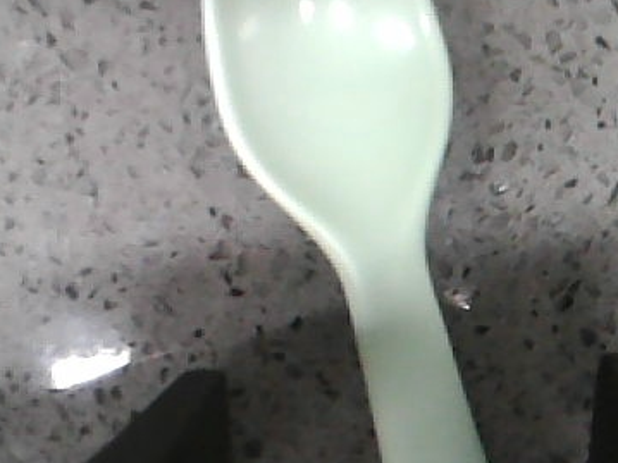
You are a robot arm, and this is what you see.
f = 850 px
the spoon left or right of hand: left
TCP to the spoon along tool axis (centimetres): 2.3
